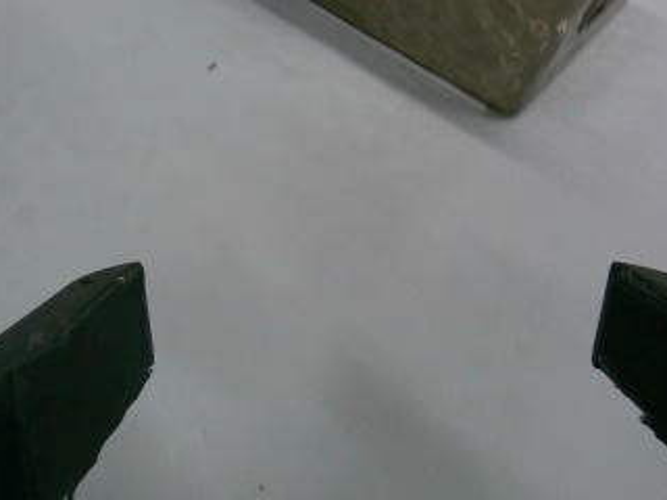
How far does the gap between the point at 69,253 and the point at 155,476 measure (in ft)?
0.289

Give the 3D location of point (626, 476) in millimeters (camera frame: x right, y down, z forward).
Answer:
(94, 73, 145)

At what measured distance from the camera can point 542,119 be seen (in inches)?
8.70

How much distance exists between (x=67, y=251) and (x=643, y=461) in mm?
214

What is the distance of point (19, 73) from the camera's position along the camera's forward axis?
0.214 metres

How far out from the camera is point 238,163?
196 mm

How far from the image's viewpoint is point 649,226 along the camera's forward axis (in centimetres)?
19.3

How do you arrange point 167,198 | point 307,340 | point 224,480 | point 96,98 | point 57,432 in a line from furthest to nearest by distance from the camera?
point 96,98 > point 167,198 > point 307,340 > point 224,480 > point 57,432

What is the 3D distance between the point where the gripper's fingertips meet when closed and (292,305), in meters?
0.060

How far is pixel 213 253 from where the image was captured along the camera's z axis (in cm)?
17.4

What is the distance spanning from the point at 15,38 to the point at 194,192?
0.138 m

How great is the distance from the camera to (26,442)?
5.6cm

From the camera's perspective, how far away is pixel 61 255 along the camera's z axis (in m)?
0.169

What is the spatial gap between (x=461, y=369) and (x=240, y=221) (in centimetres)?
10.0

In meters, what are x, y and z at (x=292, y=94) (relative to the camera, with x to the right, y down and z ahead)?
(-0.020, -0.075, 0.218)

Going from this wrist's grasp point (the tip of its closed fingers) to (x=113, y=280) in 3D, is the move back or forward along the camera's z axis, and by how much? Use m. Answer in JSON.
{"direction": "back", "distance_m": 0.037}

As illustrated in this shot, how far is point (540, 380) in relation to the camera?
0.519 feet

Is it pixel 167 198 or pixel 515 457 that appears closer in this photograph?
pixel 515 457

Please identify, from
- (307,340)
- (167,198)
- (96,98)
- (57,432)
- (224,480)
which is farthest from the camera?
(96,98)

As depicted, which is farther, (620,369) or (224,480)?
(224,480)

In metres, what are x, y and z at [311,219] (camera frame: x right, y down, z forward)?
(-0.009, -0.012, 0.184)

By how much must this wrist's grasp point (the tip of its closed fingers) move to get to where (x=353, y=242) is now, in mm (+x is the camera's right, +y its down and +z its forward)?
(0, -9, 68)

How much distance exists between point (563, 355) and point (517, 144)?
0.100 metres

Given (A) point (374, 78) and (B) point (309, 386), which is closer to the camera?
(B) point (309, 386)

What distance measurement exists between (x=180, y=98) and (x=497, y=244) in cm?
15.7

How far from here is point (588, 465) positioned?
0.478 ft

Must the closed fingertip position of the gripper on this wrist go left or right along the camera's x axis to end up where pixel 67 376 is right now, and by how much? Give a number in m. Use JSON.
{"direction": "left", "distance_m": 0.045}
